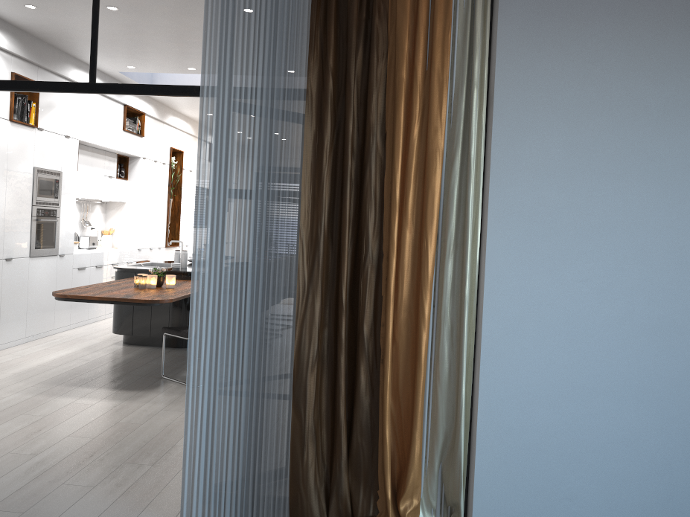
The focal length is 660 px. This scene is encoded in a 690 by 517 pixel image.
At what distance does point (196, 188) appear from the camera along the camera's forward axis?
10.3ft

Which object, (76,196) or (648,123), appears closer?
(648,123)

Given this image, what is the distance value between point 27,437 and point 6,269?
314cm

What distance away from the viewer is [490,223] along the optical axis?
120 inches

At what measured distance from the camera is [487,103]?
10.6 ft

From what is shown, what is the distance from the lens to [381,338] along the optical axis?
302cm

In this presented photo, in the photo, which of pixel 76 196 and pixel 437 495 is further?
pixel 76 196

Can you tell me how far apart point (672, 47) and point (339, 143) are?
156 cm

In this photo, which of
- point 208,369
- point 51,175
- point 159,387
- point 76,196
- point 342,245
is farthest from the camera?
point 76,196

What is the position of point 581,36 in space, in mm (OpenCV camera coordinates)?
(1080, -1012, 2983)

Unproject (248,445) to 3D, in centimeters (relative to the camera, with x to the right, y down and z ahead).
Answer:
(-46, 89, 316)

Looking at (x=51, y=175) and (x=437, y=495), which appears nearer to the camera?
(x=437, y=495)

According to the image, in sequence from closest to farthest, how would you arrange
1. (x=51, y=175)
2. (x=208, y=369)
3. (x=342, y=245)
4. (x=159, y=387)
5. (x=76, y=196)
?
(x=342, y=245) → (x=208, y=369) → (x=159, y=387) → (x=51, y=175) → (x=76, y=196)

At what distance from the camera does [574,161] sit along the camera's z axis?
9.88ft

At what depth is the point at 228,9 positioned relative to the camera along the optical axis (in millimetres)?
3092

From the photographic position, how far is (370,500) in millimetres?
3002

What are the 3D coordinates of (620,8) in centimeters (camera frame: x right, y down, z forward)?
(125, -113, 296)

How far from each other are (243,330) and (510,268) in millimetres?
1284

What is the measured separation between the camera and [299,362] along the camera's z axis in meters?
2.93

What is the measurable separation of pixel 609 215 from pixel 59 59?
9.41ft

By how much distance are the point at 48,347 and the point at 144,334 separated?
3.32 feet

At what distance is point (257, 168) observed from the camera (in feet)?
10.2

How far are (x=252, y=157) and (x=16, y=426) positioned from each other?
109 inches
